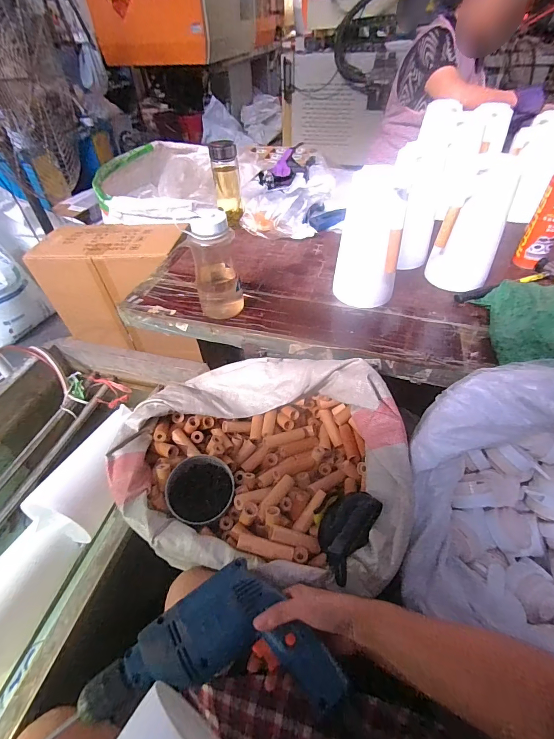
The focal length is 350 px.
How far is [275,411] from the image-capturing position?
67.5cm

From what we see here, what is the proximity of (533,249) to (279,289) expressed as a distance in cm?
59.2

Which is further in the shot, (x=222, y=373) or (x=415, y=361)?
(x=222, y=373)

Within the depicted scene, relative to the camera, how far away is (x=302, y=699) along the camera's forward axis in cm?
36.1

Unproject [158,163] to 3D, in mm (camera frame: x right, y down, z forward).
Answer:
(-451, -788, 1335)

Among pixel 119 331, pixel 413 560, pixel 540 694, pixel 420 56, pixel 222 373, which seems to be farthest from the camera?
pixel 420 56

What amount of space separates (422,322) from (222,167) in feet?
2.033

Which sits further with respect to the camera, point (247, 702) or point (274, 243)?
point (274, 243)

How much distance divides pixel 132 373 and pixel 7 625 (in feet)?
1.623

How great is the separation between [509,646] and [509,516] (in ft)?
1.173

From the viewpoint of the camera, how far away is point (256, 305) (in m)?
0.744

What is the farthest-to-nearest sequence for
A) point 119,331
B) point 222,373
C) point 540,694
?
1. point 119,331
2. point 222,373
3. point 540,694

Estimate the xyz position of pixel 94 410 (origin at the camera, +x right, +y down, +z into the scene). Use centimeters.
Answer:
(-43.6, 9.8, 83.6)

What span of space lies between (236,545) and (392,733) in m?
0.249

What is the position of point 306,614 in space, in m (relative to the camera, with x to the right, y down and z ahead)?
(0.033, 0.269, 0.384)

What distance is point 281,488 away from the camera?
1.853 ft

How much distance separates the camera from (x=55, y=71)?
1898 mm

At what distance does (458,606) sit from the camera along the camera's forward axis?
18.44 inches

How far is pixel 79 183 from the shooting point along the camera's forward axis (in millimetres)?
2055

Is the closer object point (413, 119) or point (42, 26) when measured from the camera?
point (413, 119)

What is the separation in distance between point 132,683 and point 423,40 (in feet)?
6.007

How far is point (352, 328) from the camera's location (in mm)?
690

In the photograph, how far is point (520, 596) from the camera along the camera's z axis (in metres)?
0.496
